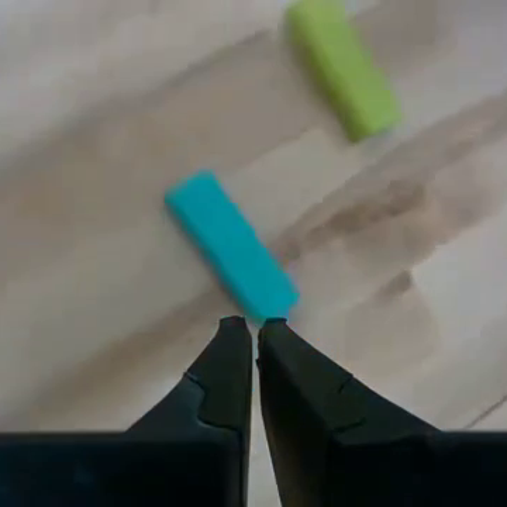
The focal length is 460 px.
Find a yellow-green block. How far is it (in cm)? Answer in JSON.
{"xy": [342, 66], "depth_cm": 22.8}
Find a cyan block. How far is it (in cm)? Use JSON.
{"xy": [231, 245], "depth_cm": 21.0}
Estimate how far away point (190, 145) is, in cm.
22.5
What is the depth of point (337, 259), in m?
0.232
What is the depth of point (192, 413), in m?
0.062
